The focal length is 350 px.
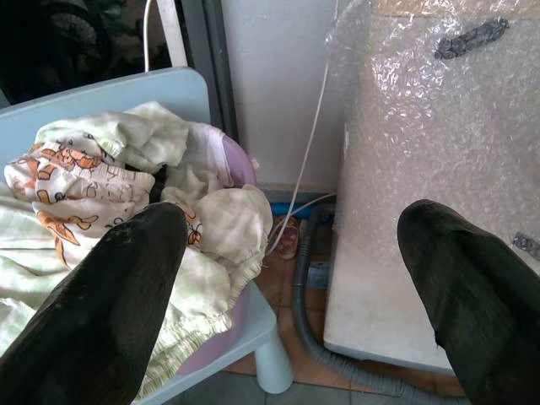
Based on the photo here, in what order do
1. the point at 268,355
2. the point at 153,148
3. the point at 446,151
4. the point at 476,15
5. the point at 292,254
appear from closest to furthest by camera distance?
the point at 476,15, the point at 446,151, the point at 153,148, the point at 268,355, the point at 292,254

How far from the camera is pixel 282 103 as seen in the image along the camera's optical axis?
95.7cm

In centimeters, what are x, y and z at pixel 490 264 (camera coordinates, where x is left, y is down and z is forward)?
(-4.1, 1.2, 6.5)

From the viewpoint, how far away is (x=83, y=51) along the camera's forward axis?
108.7 centimetres

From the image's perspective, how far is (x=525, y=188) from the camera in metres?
0.35

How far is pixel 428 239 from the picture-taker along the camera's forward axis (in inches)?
3.31

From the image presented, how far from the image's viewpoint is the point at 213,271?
296 mm

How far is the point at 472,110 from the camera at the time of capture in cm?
32.6

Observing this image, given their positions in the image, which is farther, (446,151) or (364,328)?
(364,328)

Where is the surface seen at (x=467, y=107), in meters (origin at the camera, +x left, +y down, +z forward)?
(-0.184, -0.089, 0.326)

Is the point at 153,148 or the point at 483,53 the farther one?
the point at 153,148

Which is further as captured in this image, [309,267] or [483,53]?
[309,267]

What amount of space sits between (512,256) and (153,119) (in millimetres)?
488

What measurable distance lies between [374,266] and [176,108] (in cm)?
40.2

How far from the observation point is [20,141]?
487 mm

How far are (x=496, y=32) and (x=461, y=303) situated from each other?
12.38 inches

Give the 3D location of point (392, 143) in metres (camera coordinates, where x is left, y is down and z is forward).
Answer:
(-0.127, -0.061, 0.367)

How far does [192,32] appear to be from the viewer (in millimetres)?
838

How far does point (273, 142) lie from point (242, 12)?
1.174ft

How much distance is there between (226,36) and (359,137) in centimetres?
64.1

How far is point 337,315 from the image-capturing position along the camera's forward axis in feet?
2.33

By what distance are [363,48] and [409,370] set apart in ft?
2.55

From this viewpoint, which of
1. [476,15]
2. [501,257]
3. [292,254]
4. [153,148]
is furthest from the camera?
[292,254]
